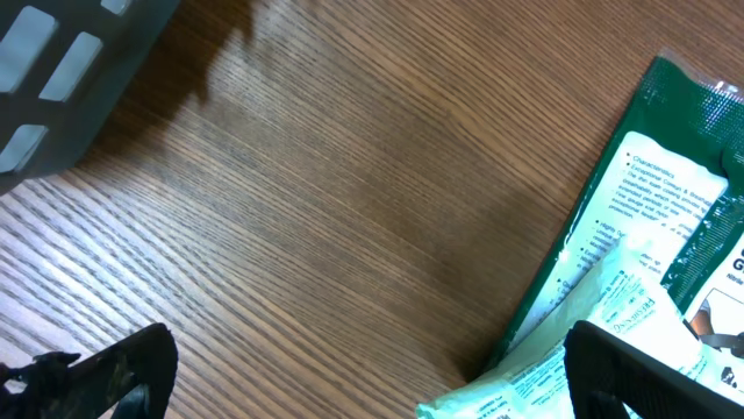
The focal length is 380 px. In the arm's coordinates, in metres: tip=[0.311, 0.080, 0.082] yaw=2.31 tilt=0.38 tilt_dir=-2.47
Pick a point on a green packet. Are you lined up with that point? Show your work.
Green packet: pixel (665, 179)
Going straight down, the gripper lands at: (366, 263)
Error right in the image ≈ 0.144 m
Error up in the image ≈ 0.042 m
Image right, in the arm's axes = (cos(yaw), sin(yaw)) = (cos(2.31), sin(2.31)) = (-0.674, 0.739)
Image up, in the arm's axes = (-sin(yaw), cos(yaw)) = (-0.739, -0.674)
Move = error right × image right + error up × image up = 0.144 × (-0.674, 0.739) + 0.042 × (-0.739, -0.674) = (-0.128, 0.078) m
Goal = tip + move = (0.311, 0.080) + (-0.128, 0.078) = (0.183, 0.158) m
Distance to move = √((-0.128)² + 0.078²) = 0.150 m
Lined up (within 0.02 m)? 0.150 ≥ 0.02, so no
